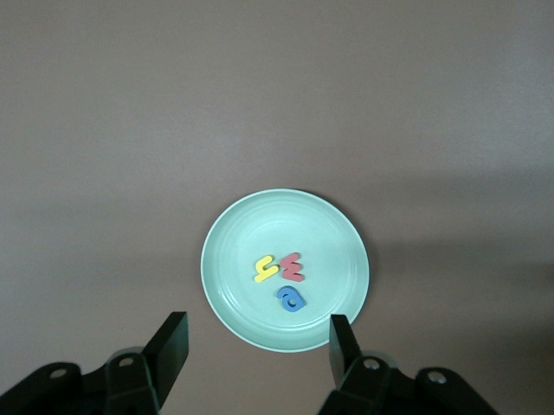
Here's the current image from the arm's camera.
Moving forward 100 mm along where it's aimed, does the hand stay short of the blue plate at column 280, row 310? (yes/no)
yes
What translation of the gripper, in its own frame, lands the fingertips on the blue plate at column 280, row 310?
right 10 mm, then down 86 mm, then forward 253 mm
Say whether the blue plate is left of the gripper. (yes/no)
no
